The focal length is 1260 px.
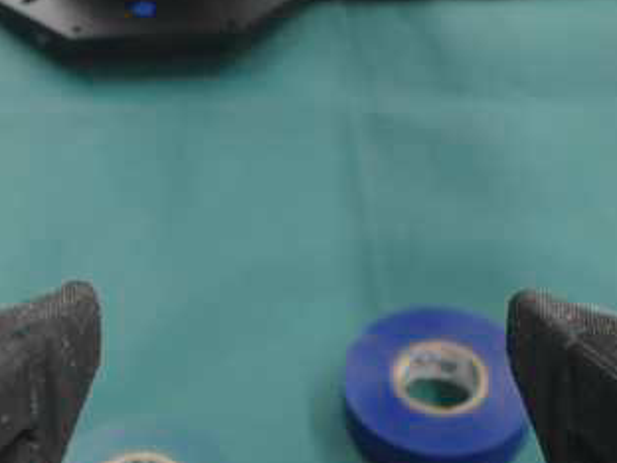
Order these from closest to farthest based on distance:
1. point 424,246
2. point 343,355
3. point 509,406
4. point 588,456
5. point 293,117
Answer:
point 588,456
point 509,406
point 343,355
point 424,246
point 293,117

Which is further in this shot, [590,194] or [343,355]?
[590,194]

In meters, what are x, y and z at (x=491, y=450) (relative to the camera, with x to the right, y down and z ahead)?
(0.068, 0.081, 0.467)

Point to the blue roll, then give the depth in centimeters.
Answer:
(434,434), 47.1 centimeters

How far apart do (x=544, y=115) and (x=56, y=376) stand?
53.3 centimetres

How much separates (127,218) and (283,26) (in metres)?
0.176

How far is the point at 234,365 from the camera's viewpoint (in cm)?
52.0

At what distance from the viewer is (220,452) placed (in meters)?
0.463

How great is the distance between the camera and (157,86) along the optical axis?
663 mm

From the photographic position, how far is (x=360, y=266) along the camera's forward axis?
565 mm

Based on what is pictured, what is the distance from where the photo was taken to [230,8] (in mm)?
683

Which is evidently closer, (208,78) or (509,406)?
(509,406)

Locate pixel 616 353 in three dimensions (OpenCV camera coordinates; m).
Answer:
(0.032, 0.013, 0.132)

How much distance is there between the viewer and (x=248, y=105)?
0.653m

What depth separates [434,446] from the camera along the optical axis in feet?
1.530

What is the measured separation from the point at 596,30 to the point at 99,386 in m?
0.363

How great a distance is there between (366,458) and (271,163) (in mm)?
185

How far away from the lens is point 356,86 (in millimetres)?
667
